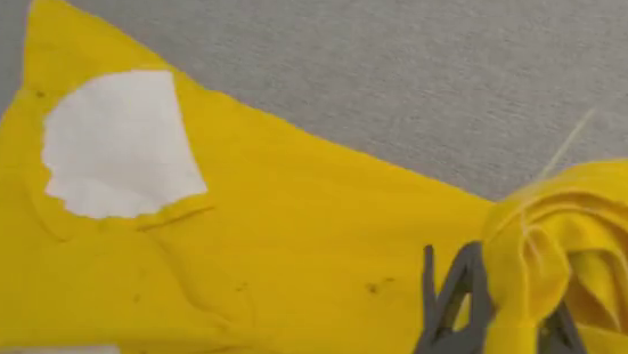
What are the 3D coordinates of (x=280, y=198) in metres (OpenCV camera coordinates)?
(-0.012, 0.009, 0.237)

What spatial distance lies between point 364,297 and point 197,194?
0.257ft

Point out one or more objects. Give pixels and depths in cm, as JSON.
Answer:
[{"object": "garment", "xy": [260, 254], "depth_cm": 23.1}]

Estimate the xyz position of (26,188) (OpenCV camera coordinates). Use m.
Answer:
(-0.112, 0.005, 0.265)

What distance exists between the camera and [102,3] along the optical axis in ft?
1.001

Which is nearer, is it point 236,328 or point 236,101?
point 236,328

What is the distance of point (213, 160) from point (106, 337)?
2.96 inches

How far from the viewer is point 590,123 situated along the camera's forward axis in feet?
0.742

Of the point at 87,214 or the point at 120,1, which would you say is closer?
the point at 87,214

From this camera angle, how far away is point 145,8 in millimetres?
299

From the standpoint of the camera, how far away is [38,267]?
0.243 metres

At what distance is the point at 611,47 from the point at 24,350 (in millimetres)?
272

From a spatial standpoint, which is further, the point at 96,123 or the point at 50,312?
the point at 96,123

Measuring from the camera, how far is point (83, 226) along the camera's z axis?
24.9 centimetres

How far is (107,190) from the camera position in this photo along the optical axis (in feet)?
0.831

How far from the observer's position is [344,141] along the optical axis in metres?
0.247

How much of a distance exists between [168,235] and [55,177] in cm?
5.5

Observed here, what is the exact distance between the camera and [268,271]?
0.745ft
